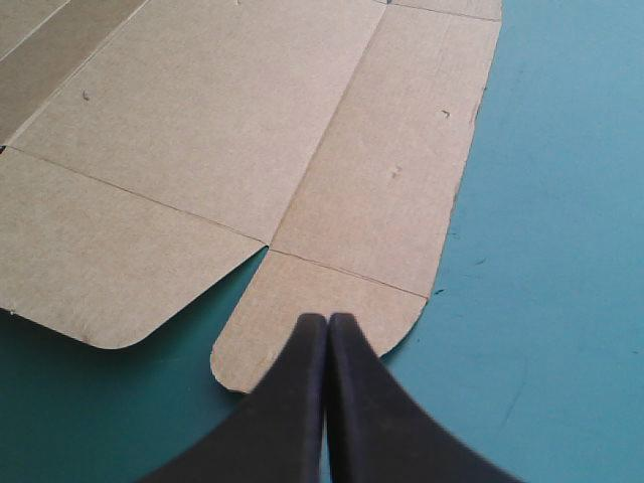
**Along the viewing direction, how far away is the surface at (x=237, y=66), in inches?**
15.5 in

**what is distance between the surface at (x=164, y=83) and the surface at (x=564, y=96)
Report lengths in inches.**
11.9 in

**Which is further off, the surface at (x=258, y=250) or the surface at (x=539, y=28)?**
The surface at (x=539, y=28)

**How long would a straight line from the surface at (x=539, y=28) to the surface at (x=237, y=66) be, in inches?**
10.0 in

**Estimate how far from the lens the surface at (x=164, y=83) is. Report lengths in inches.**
15.1 in

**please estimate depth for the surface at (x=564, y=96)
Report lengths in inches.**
14.7 in

